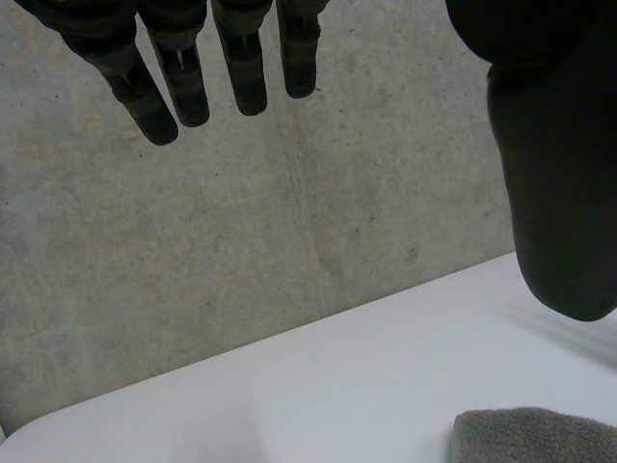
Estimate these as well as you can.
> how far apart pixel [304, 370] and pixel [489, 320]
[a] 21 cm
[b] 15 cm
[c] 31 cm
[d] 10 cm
c
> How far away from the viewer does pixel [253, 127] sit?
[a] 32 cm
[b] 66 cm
b
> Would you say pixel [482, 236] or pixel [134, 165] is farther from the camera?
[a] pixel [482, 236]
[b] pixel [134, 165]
a
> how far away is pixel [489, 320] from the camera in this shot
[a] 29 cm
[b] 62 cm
b
